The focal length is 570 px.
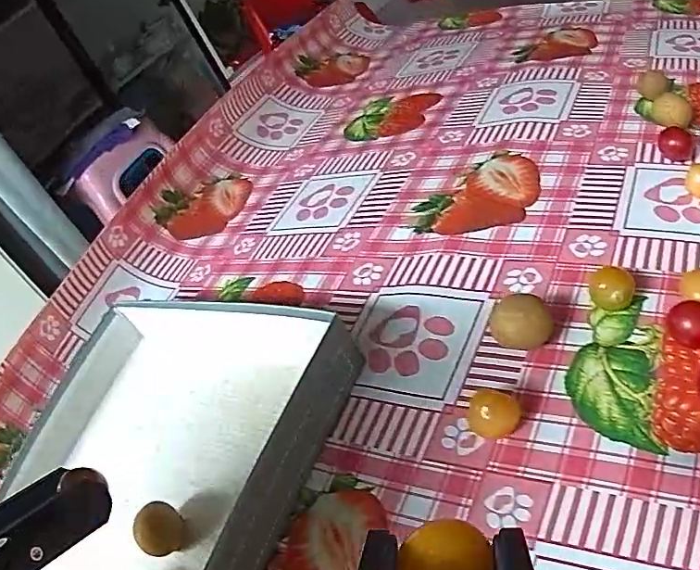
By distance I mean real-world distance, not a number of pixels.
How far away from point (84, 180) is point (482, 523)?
1.44 meters

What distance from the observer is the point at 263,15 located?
6.662ft

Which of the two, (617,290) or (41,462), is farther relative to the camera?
(41,462)

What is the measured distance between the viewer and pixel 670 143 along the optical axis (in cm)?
29.6

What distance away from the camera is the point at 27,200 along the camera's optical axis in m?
1.21

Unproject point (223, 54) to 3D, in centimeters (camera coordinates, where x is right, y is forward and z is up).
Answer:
(-51.9, 211.1, 93.0)

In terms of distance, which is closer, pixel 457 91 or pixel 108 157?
pixel 457 91

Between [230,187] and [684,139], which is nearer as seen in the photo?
[684,139]

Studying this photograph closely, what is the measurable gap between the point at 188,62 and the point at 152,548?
2066 millimetres

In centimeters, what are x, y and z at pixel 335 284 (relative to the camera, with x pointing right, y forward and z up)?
(-0.9, 34.7, 0.1)

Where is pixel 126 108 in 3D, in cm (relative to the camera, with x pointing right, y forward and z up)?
(-65.7, 152.7, 53.4)

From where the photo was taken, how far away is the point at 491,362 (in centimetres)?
25.4

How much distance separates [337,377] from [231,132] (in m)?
0.36

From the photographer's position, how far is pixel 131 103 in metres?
1.82

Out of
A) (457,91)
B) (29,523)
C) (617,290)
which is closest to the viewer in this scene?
(29,523)

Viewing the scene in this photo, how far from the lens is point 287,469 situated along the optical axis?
0.783 ft

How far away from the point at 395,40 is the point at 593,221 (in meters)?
0.46

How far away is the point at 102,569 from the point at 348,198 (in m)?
0.29

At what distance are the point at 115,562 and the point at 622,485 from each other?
0.832 feet

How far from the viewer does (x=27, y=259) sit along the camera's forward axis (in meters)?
1.26

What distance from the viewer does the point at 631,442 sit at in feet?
0.64

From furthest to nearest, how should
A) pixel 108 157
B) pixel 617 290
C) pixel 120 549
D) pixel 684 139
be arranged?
1. pixel 108 157
2. pixel 684 139
3. pixel 120 549
4. pixel 617 290

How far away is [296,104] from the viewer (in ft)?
1.92
